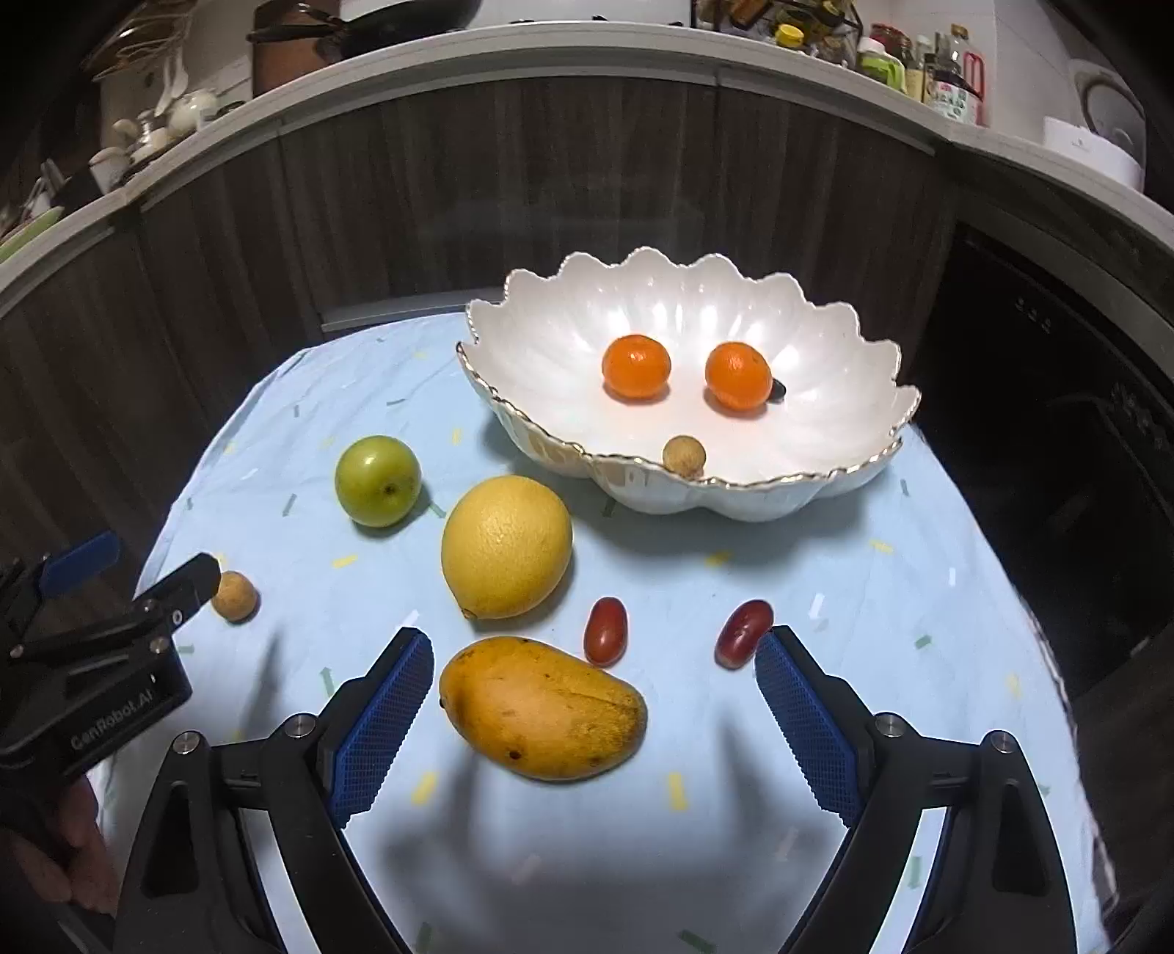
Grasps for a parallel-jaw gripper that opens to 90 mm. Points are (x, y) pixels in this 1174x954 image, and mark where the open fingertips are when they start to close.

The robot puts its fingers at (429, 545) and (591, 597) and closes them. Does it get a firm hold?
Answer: Yes

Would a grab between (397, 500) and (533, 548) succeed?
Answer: No

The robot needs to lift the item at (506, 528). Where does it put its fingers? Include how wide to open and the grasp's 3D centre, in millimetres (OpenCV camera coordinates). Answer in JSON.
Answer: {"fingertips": [[424, 583], [597, 542]], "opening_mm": 79, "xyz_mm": [-36, 25, 194]}

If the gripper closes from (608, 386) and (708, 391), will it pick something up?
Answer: No

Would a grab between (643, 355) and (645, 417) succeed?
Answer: Yes

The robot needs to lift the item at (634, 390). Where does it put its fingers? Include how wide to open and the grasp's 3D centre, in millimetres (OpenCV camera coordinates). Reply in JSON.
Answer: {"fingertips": [[639, 415], [675, 366]], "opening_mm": 67, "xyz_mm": [44, -78, 292]}

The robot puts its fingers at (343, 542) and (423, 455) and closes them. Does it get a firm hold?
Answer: Yes

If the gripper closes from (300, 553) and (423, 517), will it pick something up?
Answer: No

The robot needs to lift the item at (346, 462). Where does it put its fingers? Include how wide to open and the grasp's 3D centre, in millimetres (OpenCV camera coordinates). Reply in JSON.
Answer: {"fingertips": [[327, 516], [445, 475]], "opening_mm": 72, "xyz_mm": [-112, -6, 226]}

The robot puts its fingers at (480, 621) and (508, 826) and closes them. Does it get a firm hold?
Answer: No

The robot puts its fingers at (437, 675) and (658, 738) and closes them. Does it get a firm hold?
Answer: Yes

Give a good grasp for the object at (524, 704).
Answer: [[499, 798], [575, 639]]

